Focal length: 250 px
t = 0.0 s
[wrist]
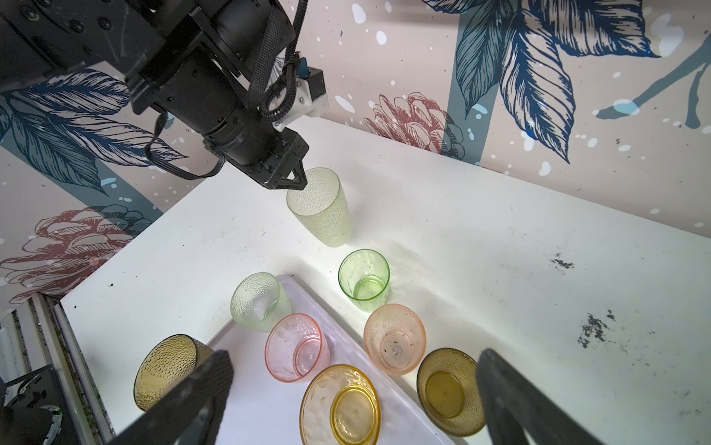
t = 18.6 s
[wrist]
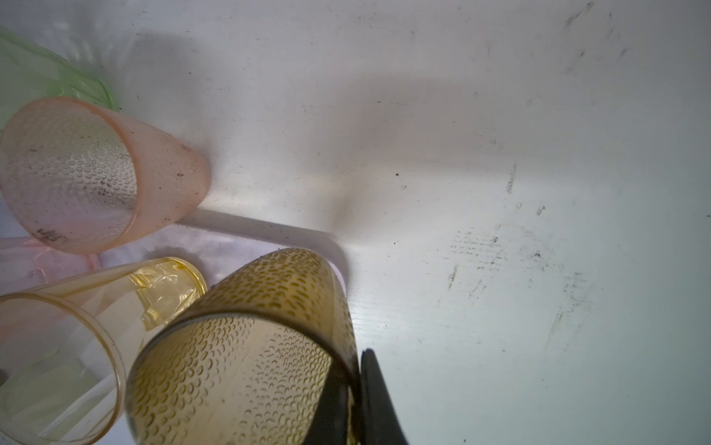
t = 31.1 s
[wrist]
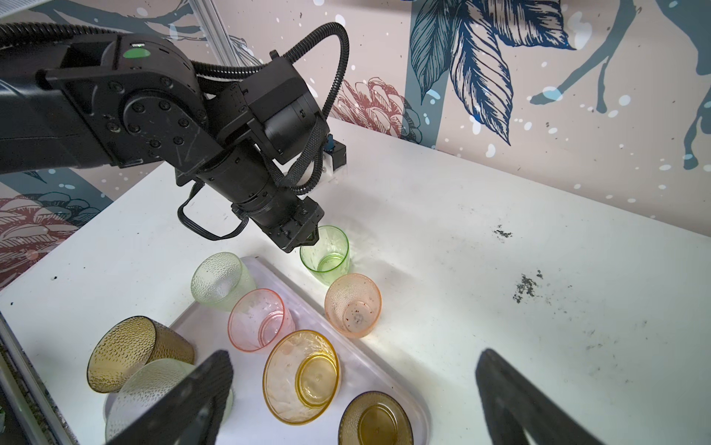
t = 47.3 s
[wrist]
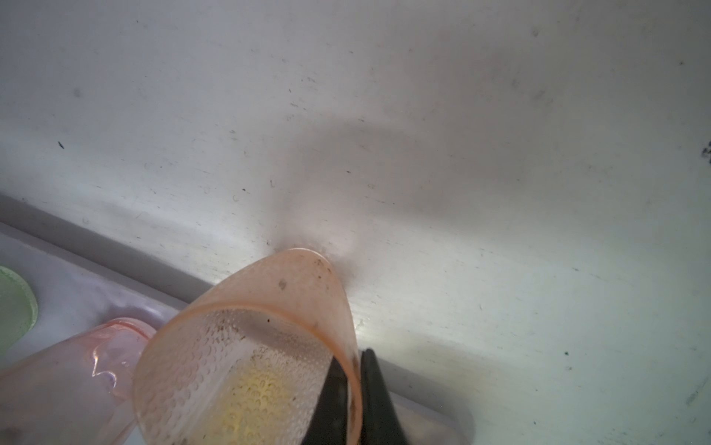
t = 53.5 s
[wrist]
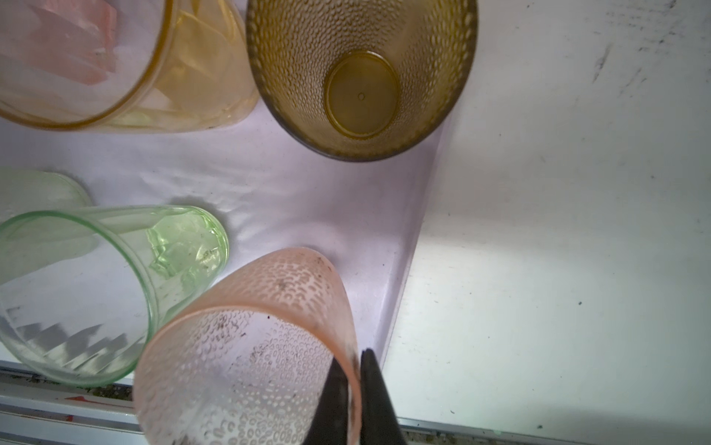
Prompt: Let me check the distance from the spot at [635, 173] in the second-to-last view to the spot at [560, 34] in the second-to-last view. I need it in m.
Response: The actual distance between the spot at [635, 173] in the second-to-last view and the spot at [560, 34] in the second-to-last view is close to 0.081 meters.

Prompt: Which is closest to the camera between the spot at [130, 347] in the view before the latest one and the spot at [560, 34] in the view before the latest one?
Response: Of the spot at [130, 347] in the view before the latest one and the spot at [560, 34] in the view before the latest one, nearest the camera position is the spot at [560, 34] in the view before the latest one.

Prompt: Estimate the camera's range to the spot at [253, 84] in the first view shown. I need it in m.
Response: Looking through the camera, the spot at [253, 84] in the first view shown is about 0.216 meters away.

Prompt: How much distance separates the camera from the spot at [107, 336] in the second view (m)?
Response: The camera is separated from the spot at [107, 336] in the second view by 0.123 meters.

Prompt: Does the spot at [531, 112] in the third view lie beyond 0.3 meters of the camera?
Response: Yes.

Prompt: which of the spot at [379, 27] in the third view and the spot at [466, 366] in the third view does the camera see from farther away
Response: Seen from the camera, of the spot at [379, 27] in the third view and the spot at [466, 366] in the third view the further one is the spot at [379, 27] in the third view.

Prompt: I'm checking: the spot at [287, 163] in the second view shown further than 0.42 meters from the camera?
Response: No.

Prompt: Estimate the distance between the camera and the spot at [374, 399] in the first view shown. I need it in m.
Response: The z-distance from the camera to the spot at [374, 399] in the first view shown is 0.261 meters.

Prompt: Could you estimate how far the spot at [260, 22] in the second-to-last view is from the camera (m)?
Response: The range from the camera to the spot at [260, 22] in the second-to-last view is 0.127 meters.

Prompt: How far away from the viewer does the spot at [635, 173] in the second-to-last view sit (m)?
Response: The depth of the spot at [635, 173] in the second-to-last view is 0.135 meters.

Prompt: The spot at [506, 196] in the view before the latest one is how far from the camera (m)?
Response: The distance from the camera to the spot at [506, 196] in the view before the latest one is 0.140 meters.

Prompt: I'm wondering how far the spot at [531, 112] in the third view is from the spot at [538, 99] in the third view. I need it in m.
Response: Going straight from the spot at [538, 99] in the third view to the spot at [531, 112] in the third view covers 0.022 meters.

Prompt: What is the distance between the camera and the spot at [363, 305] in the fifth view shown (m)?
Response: The distance between the camera and the spot at [363, 305] in the fifth view shown comes out to 0.180 meters.

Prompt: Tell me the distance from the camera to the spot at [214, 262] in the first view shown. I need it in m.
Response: The spot at [214, 262] in the first view shown is at a depth of 0.507 meters.

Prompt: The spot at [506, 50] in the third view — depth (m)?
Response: The spot at [506, 50] in the third view appears at a camera distance of 0.398 meters.

